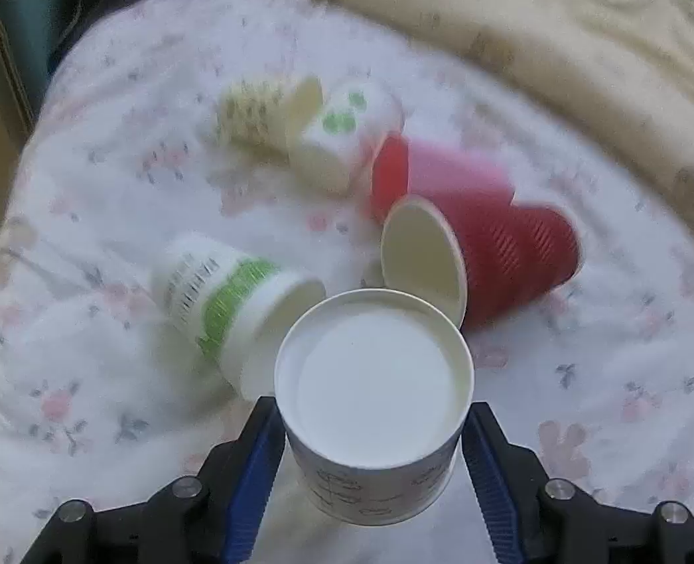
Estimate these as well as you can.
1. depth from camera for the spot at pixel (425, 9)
From the lens, the spot at pixel (425, 9) is about 44.6 centimetres away.
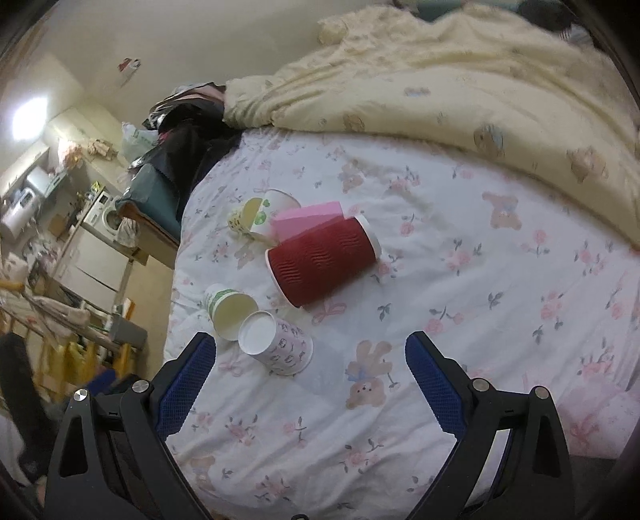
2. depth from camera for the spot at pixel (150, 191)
From the lens, the spot at pixel (150, 191) is about 57.5 centimetres away.
